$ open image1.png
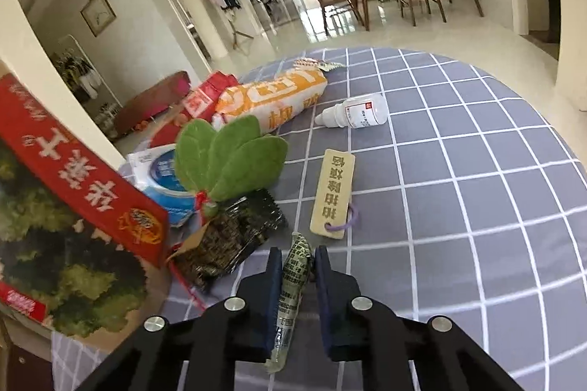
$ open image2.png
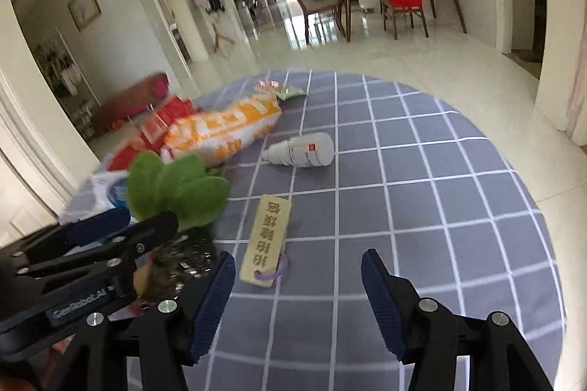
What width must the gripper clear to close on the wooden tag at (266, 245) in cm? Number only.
2.2
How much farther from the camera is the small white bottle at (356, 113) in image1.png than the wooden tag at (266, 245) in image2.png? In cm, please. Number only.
3.4
